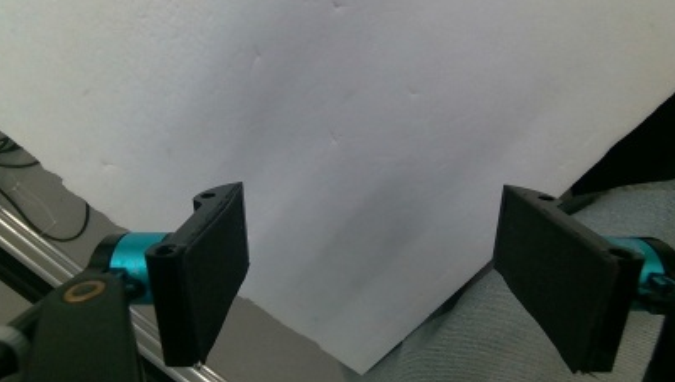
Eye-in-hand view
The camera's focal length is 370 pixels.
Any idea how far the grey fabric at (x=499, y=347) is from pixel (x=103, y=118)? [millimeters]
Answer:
204 mm
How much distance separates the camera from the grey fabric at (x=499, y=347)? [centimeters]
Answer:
16.1 cm
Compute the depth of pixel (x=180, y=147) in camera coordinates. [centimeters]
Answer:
16.3 cm
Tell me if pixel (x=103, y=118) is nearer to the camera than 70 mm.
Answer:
No
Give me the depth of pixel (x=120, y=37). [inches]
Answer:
6.0 in
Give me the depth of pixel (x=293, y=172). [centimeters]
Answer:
16.2 cm
